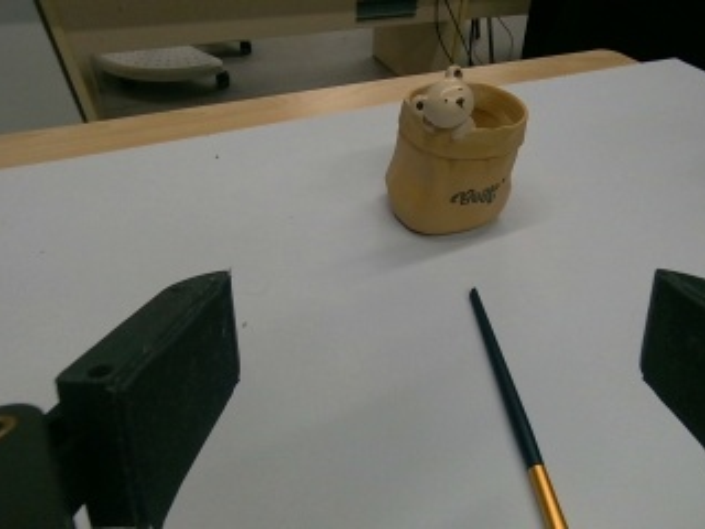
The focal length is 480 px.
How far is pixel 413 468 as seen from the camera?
20.7 centimetres

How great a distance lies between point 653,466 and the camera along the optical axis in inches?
8.10

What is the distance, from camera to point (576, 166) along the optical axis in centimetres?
39.0

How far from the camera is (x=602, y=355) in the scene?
0.25 metres

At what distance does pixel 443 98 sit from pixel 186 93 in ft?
5.93

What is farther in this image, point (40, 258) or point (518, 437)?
point (40, 258)

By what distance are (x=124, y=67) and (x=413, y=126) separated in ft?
5.79

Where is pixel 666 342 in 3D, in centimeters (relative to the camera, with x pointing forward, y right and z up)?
(8.6, 6.0, -1.5)

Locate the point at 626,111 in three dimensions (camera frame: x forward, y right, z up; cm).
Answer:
(47.2, 28.5, 15.9)

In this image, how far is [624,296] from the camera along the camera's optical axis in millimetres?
282

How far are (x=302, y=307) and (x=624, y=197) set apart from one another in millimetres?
268

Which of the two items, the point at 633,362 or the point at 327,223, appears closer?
the point at 633,362

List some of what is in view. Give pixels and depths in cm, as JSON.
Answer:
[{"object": "cup", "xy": [457, 159], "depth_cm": 27.7}]

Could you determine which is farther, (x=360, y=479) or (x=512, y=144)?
(x=512, y=144)

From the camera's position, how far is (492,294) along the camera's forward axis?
0.28 meters

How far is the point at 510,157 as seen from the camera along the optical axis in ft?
0.96

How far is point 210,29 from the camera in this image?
1.37 meters

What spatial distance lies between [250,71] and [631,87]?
1.73 m
